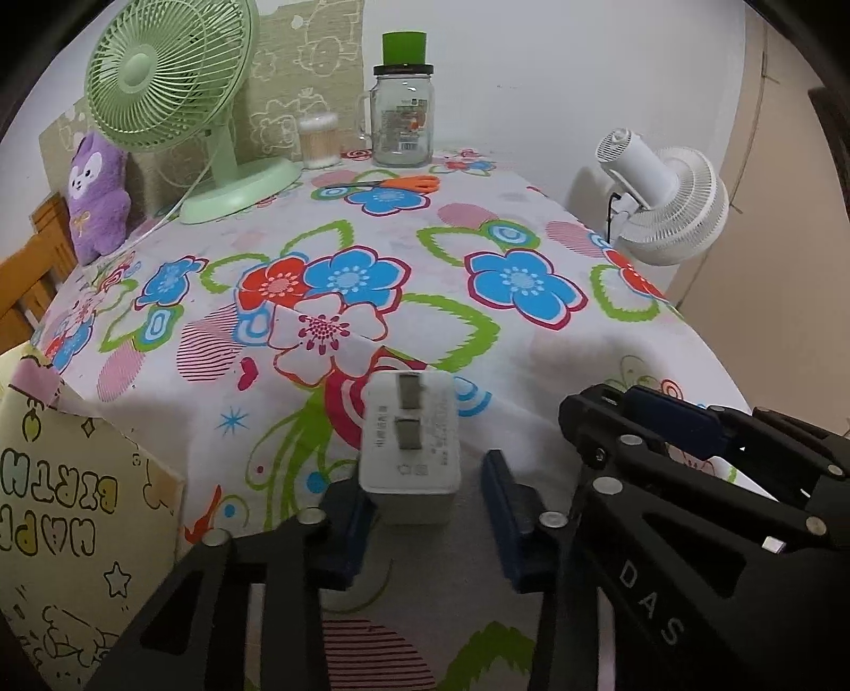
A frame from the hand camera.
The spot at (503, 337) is 0cm above the tabletop.
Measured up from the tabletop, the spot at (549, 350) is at 0cm.
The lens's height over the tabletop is 12cm.
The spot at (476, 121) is 4cm above the tabletop.
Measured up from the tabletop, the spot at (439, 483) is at 4cm.
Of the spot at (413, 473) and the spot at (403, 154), the spot at (413, 473) is higher.
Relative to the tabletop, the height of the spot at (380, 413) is 4cm.
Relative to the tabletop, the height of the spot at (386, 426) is 4cm.
